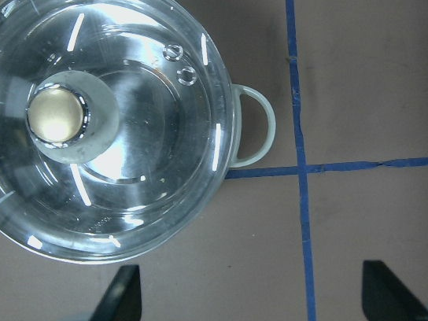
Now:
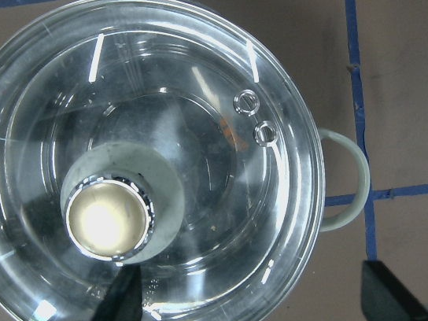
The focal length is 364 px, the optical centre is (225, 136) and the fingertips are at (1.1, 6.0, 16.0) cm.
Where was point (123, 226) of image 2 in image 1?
[65, 119]
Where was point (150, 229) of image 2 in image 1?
[84, 125]
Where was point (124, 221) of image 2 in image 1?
[66, 115]
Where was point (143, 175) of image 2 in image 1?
[89, 94]
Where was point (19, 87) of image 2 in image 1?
[14, 36]
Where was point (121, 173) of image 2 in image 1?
[69, 84]
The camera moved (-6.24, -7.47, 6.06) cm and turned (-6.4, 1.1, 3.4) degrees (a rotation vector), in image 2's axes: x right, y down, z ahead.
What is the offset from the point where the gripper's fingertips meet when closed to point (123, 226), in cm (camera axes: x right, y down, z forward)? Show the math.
In image 1: (65, 119)
Lens distortion: small
Without the rotation = (65, 119) rotated by (6.4, -1.1, -3.4) degrees = (53, 88)
Shift in y = 88 − 226 = -138 px
Pixels from centre = 88 − 136 = -48 px
Depth = (focal length × move down − pixels from centre × move ahead) / shift = (364 × (-7.47) − (-48) × 6.06) / (-138) = (-2719.08 − (-290.88)) / (-138) = -2428.2 / (-138) = 17.6 cm
Right of the camera = (x − centre x) × depth / focal length = (123 − 225) × 17.6 / 364 = -4.9 cm
Down from the camera = (y − centre y) × depth / focal length = (226 − 136) × 17.6 / 364 = 4.4 cm
From the fingertips = (right, down, depth) − fingertips = (-4.9, 4.4, 17.6) − (1.1, 6.0, 16.0) = (-6.0, -1.6, 1.6) cm
If I closed now, would that point be between the fingertips? no
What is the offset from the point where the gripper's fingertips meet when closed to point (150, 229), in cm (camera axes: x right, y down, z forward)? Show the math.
In image 1: (84, 125)
Lens distortion: small
Without the rotation = (84, 125) rotated by (6.4, -1.1, -3.4) degrees = (73, 93)
Shift in y = 93 − 229 = -136 px
Pixels from centre = 93 − 136 = -43 px
Depth = (focal length × move down − pixels from centre × move ahead) / shift = (364 × (-7.47) − (-43) × 6.06) / (-136) = (-2719.08 − (-260.58)) / (-136) = -2458.5 / (-136) = 18.1 cm
Right of the camera = (x − centre x) × depth / focal length = (150 − 225) × 18.1 / 364 = -3.7 cm
Down from the camera = (y − centre y) × depth / focal length = (229 − 136) × 18.1 / 364 = 4.6 cm
From the fingertips = (right, down, depth) − fingertips = (-3.7, 4.6, 18.1) − (1.1, 6.0, 16.0) = (-4.8, -1.4, 2.1) cm
If I closed now, would that point be between the fingertips? no
